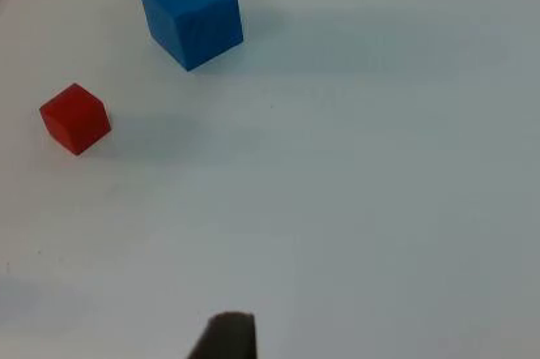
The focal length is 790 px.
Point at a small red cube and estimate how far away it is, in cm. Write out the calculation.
Location: (76, 116)
Endpoints: (58, 94), (94, 142)
Size in pixels = √((94 - 58)² + (142 - 94)²) = 60 px
Physical size ≈ 3.8 cm
Distance = focal length · physical size / size in pixels = 790 · 3.8 / 60 = 50.0 cm
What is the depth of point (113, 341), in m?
0.427
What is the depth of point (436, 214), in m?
0.467
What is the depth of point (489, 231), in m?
0.458
